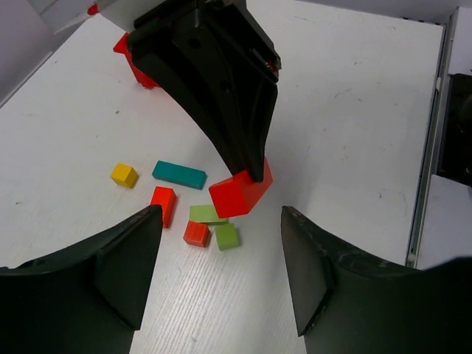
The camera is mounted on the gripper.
Input: What's the fingertip-to-target distance if the target is the teal bar @ (166, 171)? Roughly is fine.
Output: I estimate 29 centimeters.
Input: What's the fingertip-to-target distance if the target is the yellow cube? Roughly is fine.
Output: I estimate 30 centimeters.
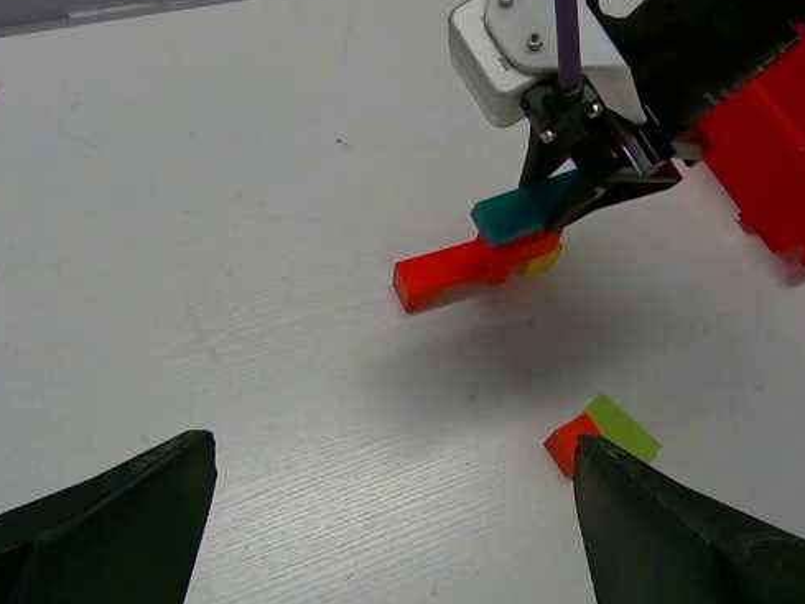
Input: What's the fingertip-to-target distance if the target is the yellow block? Roughly is fine.
Output: I estimate 33 centimeters.
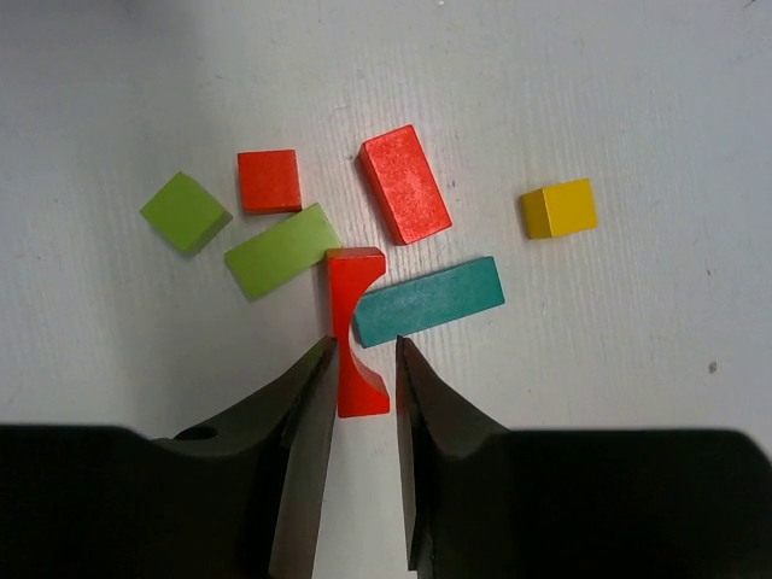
Input: What's the fingertip-to-target distance if the target is the red block @ (392, 159)? Roughly is fine.
Output: I estimate 10 centimeters.
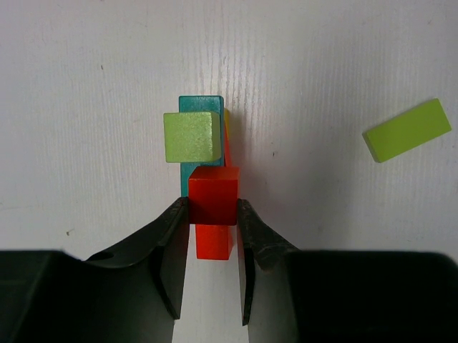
Input: What's the fingertip-to-target distance if the target is the lime green cube @ (191, 132)? Roughly is fine.
Output: I estimate 4 centimeters.
